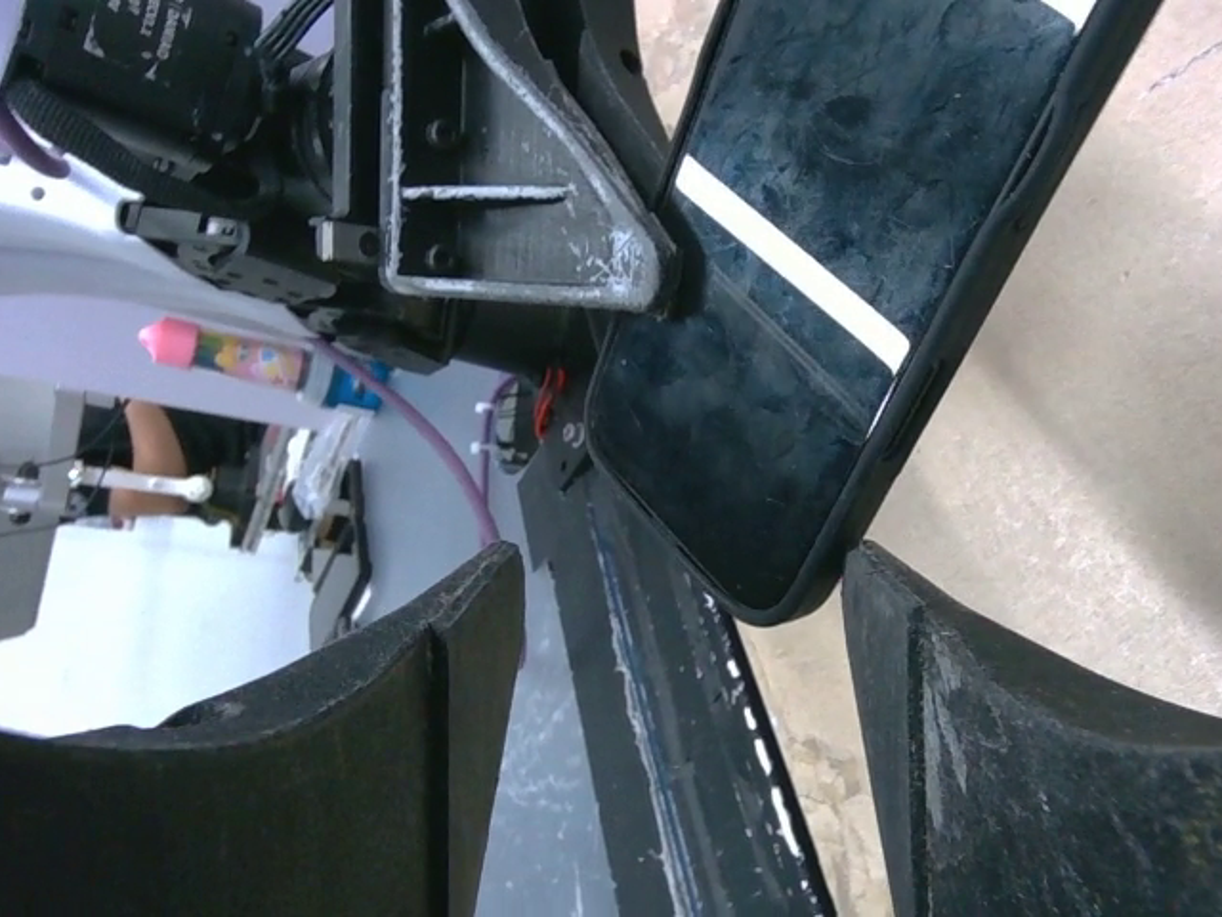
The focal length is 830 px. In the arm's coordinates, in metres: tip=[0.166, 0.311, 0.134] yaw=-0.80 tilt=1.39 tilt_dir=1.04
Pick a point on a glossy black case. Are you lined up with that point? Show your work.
Glossy black case: at (892, 115)
Going straight down, the gripper lands at: (729, 564)
Offset right in the picture ≈ 0.056 m
Offset up in the picture ≈ 0.057 m
Picture right, in the arm's axes = (cos(yaw), sin(yaw)) = (cos(-0.80), sin(-0.80)) = (0.697, -0.717)
Picture up, in the arm's axes = (-sin(yaw), cos(yaw)) = (0.717, 0.697)
Move = offset right × picture right + offset up × picture up = 0.056 × (0.697, -0.717) + 0.057 × (0.717, 0.697) = (0.080, 0.000) m
New position = tip + move = (0.166, 0.311) + (0.080, 0.000) = (0.246, 0.311) m
Length of the move = √(0.080² + 0.000²) = 0.080 m
Lined up (within 0.02 m)? 0.080 ≥ 0.02, so no
